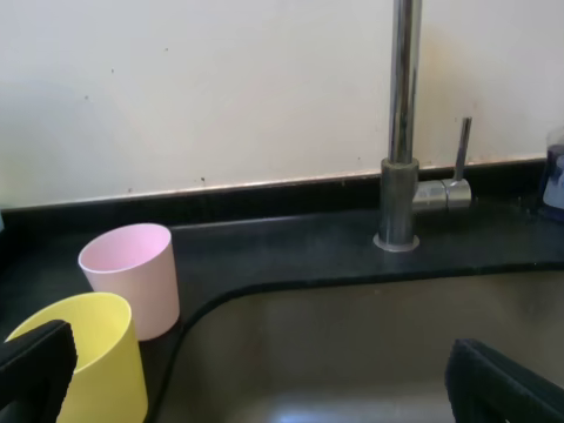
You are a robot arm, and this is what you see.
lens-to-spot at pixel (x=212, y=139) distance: 47.5 cm
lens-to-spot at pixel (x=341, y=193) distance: 49.1 cm
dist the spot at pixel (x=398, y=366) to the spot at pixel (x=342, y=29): 36.8 cm
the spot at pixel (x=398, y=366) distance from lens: 40.9 cm
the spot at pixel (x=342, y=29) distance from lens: 43.1 cm
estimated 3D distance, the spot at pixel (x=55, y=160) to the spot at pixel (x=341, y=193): 36.8 cm
